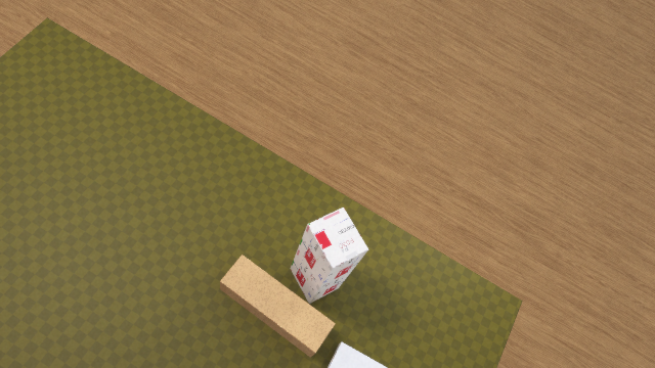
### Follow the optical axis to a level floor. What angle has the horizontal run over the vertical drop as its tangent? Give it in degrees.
27

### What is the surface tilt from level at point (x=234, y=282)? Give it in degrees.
1

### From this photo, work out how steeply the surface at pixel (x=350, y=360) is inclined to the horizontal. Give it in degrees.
0

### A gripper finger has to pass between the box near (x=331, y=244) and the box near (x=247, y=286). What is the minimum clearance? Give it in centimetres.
1.3

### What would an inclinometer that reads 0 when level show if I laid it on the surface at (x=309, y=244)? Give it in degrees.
90

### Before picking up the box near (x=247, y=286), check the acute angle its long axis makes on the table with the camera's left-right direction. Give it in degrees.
35

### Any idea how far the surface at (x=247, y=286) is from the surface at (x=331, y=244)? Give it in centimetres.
18.0

